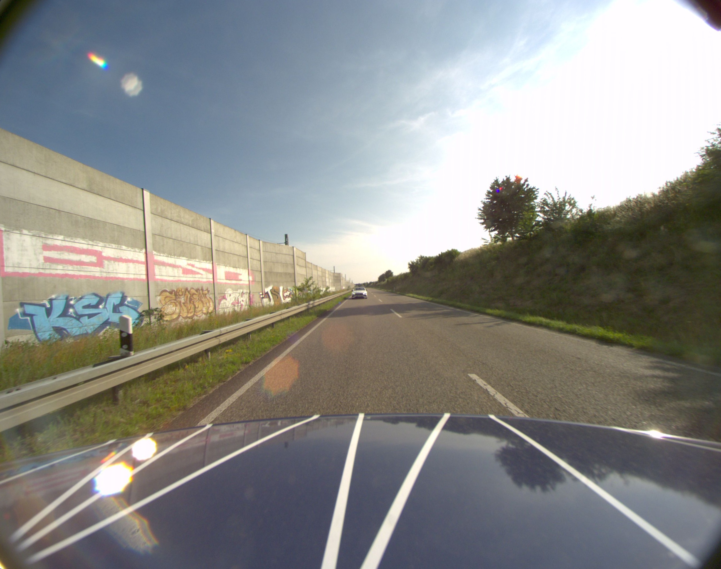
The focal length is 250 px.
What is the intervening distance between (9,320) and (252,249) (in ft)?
52.8

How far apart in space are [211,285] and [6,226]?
9407 millimetres

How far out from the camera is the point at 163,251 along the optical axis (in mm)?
12836

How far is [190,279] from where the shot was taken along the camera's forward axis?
1464 cm

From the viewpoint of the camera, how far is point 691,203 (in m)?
10.9

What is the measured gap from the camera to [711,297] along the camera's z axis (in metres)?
7.33

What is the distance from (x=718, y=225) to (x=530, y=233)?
12.7 metres

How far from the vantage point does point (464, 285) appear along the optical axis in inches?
1009

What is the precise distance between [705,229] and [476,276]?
16.1 meters

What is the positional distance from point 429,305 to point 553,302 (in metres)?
7.99

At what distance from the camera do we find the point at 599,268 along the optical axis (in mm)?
12285

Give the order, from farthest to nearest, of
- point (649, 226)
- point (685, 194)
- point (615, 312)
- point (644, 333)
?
point (649, 226)
point (685, 194)
point (615, 312)
point (644, 333)

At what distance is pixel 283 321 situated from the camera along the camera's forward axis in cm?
942

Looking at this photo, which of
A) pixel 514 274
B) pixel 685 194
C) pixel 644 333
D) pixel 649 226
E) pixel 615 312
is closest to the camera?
pixel 644 333

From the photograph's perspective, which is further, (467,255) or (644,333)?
(467,255)

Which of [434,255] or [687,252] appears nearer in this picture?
[687,252]

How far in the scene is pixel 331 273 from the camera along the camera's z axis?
7099 centimetres

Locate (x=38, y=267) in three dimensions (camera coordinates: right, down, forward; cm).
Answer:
(-1016, -61, 796)

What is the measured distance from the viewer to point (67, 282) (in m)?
8.66

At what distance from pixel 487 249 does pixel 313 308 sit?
80.3 feet

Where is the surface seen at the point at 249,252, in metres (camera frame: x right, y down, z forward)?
(-9.79, -2.97, 21.96)

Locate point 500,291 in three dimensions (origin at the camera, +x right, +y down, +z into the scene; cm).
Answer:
(984, 26, 1803)

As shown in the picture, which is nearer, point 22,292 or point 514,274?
point 22,292
